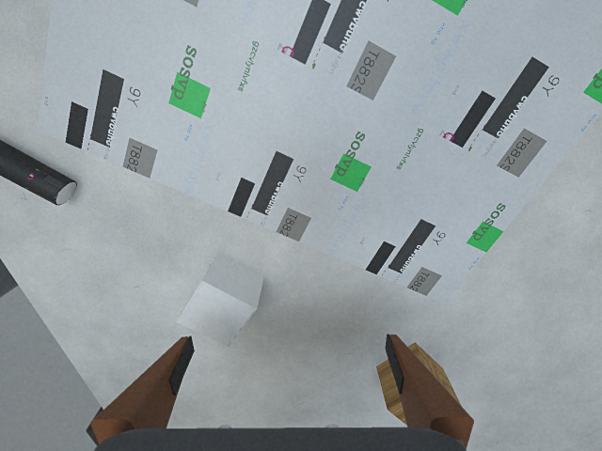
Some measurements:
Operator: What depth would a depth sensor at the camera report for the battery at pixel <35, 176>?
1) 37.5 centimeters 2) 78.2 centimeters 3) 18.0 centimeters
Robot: 3) 18.0 centimeters
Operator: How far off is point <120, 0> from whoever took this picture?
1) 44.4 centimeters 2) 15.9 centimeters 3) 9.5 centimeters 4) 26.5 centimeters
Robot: 2) 15.9 centimeters
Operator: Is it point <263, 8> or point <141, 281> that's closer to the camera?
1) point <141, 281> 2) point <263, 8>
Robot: 2) point <263, 8>
